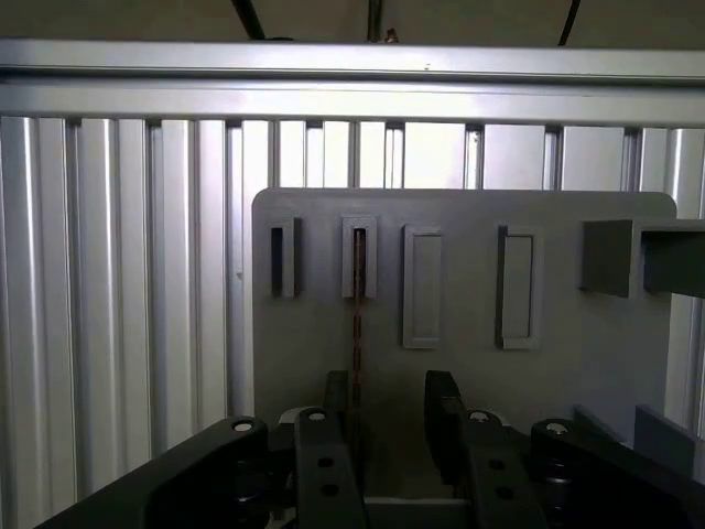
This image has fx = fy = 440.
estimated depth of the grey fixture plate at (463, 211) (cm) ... 20.7
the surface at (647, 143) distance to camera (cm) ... 21.4
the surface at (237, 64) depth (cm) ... 21.0
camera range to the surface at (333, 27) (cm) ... 97.9
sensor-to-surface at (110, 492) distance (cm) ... 8.2
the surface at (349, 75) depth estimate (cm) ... 21.2
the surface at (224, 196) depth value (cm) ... 21.5
